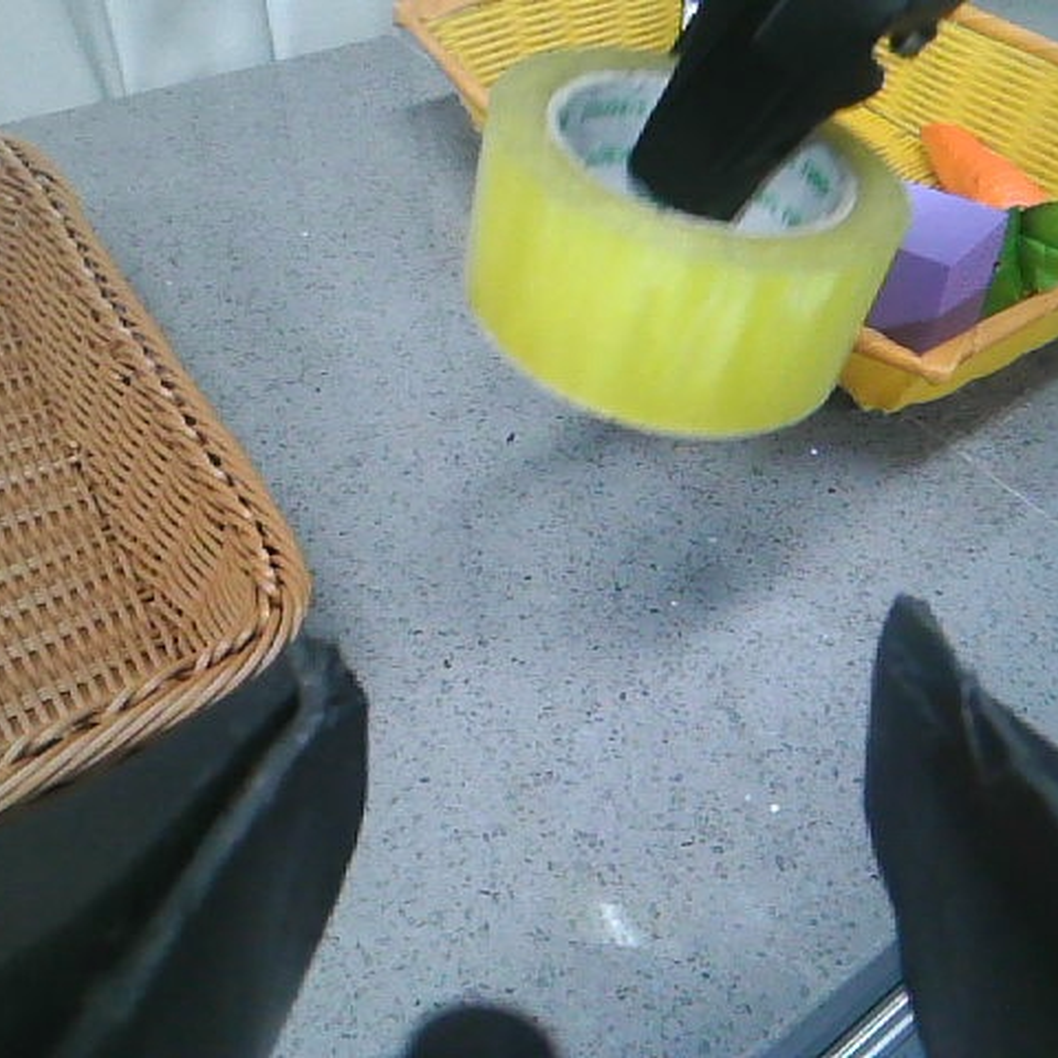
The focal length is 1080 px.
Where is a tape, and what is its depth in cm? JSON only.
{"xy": [671, 320], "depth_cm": 24.6}
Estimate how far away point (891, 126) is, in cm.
66.0
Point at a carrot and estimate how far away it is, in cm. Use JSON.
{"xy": [970, 170], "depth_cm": 55.9}
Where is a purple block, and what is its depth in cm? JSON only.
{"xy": [944, 263], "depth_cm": 42.7}
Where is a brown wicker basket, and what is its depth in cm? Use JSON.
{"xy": [122, 571], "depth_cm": 38.4}
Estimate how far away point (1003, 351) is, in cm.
44.0
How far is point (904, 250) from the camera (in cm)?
43.2
